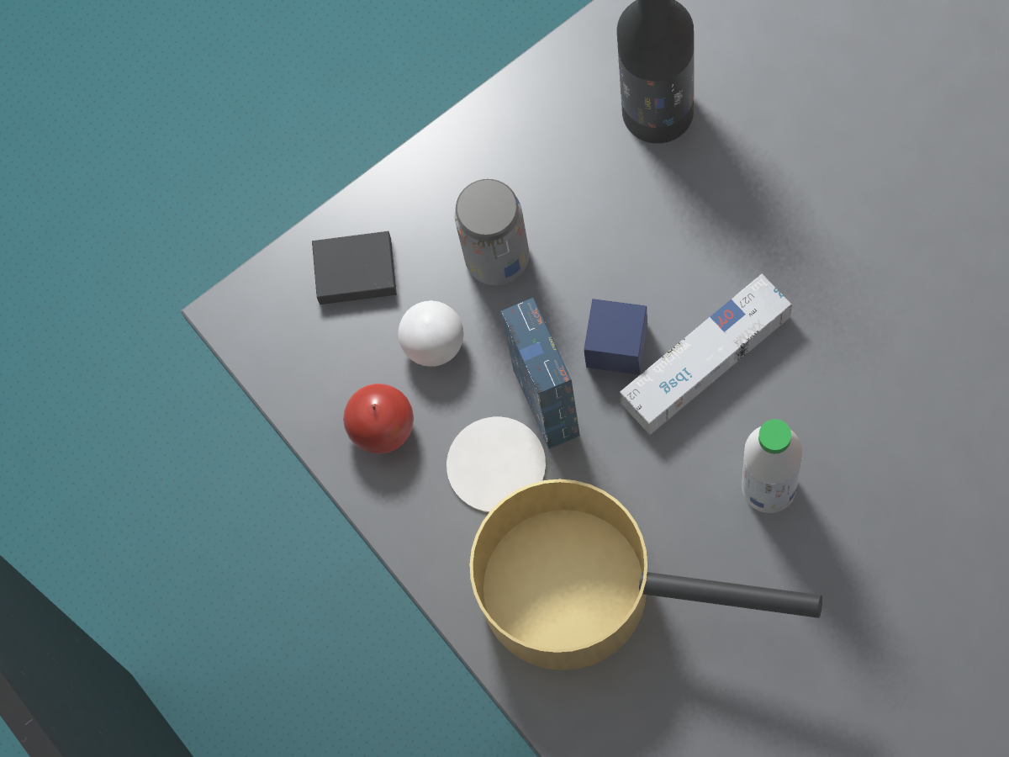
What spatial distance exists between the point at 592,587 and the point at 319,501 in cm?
109.5

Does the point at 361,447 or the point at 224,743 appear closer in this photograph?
the point at 361,447

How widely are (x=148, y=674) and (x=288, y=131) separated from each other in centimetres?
84.4

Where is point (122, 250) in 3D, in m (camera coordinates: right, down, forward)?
(-0.569, -0.191, 3.535)

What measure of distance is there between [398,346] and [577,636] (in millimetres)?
357

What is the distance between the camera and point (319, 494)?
339.1 centimetres

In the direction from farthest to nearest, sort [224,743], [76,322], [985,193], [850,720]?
[76,322], [224,743], [985,193], [850,720]

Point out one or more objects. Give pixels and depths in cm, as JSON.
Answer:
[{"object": "block", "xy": [615, 336], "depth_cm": 237.8}, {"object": "box", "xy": [354, 267], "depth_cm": 245.8}]

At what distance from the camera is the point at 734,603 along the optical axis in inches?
87.82

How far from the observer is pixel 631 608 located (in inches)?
92.14

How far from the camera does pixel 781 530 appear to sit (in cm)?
235.8

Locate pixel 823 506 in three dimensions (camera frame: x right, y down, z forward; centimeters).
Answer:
(31.7, 12.8, 236.3)

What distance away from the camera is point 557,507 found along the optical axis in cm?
236.9

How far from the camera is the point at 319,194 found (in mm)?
3540

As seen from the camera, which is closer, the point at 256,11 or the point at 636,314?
the point at 636,314

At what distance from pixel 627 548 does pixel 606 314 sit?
0.775 ft

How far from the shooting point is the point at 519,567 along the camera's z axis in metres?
2.362

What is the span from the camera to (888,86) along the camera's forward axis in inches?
98.56
